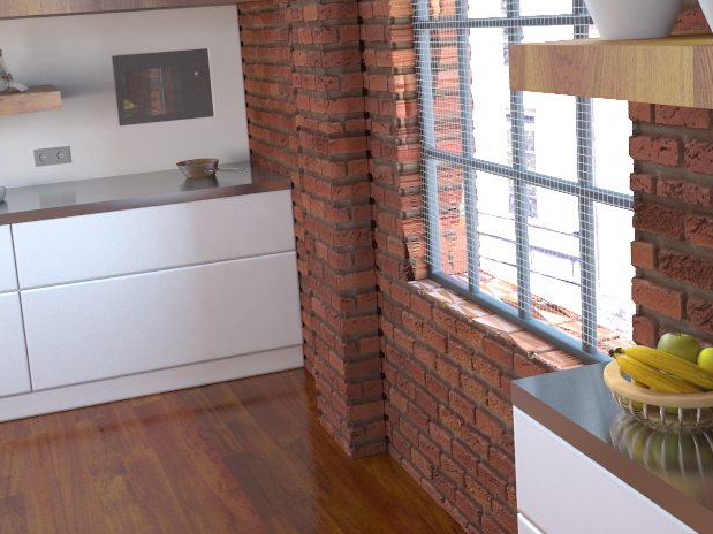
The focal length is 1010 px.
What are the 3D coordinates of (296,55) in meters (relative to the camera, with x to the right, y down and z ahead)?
(-0.21, -0.75, 3.57)

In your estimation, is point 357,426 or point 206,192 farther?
point 206,192

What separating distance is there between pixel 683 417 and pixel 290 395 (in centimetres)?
277

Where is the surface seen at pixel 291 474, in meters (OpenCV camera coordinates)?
(-0.22, 0.71, 3.56)

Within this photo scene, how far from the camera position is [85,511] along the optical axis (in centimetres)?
339

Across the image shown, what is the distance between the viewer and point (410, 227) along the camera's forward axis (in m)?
3.22

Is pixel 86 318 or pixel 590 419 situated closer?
pixel 590 419

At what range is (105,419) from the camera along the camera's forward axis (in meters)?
4.16

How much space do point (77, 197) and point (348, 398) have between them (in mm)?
1541

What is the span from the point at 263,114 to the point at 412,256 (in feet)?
5.59

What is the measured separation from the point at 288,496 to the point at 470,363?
89cm

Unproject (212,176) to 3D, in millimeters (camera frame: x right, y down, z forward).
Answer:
(-656, -413, 4591)

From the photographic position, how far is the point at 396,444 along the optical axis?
11.7ft

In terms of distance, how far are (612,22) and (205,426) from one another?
2.84 m

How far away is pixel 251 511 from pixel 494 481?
88 cm

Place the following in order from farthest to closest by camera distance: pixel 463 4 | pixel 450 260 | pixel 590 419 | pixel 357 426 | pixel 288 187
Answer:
1. pixel 288 187
2. pixel 357 426
3. pixel 450 260
4. pixel 463 4
5. pixel 590 419

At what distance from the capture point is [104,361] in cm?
428

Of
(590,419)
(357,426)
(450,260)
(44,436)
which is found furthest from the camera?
(44,436)

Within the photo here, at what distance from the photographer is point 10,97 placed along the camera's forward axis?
13.0 ft

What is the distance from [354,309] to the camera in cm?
352

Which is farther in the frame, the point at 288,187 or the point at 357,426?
the point at 288,187

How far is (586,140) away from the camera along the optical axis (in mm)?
2312

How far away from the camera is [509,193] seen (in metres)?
8.35
